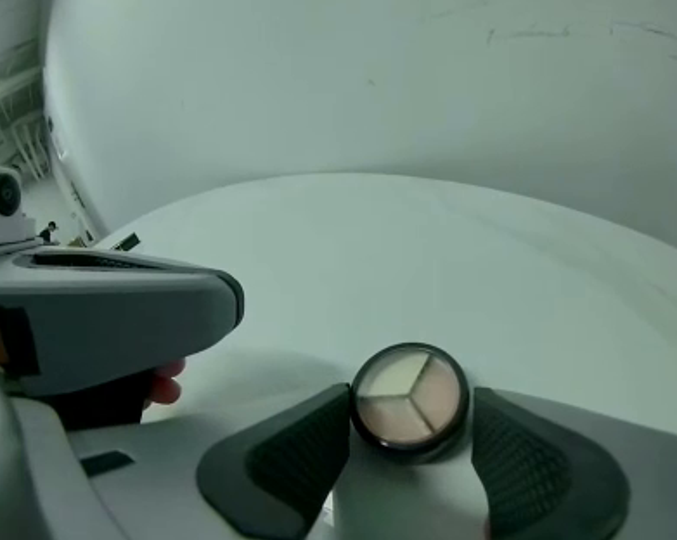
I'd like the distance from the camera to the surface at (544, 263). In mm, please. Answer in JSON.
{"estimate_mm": 146}

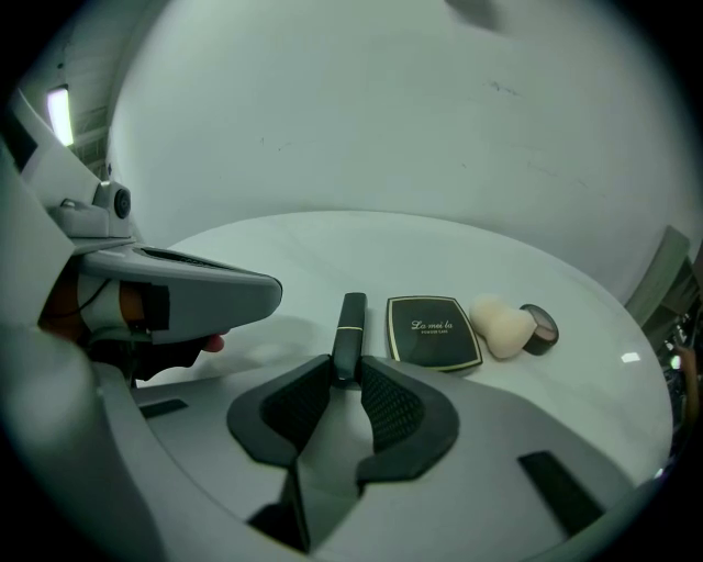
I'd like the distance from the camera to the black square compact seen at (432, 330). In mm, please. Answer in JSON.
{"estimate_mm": 110}

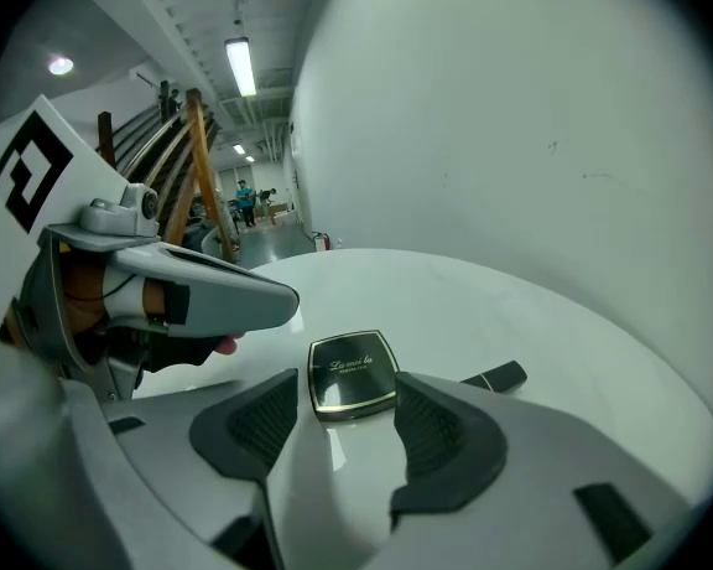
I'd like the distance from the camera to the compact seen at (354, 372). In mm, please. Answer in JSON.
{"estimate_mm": 134}

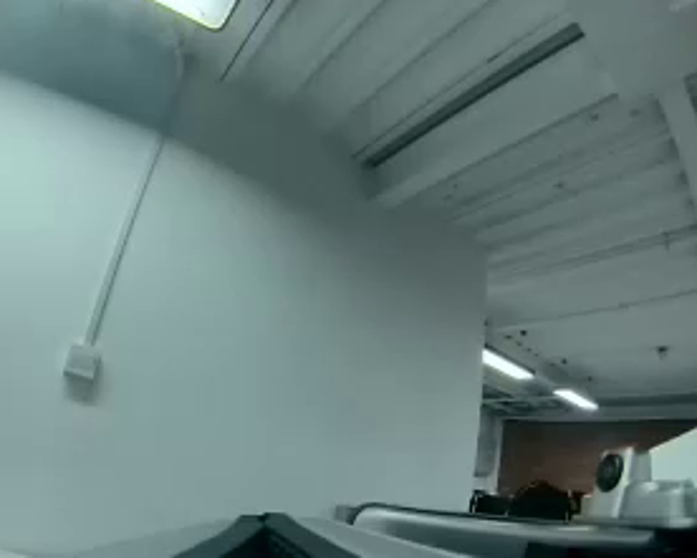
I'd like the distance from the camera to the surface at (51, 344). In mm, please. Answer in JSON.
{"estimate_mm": 857}

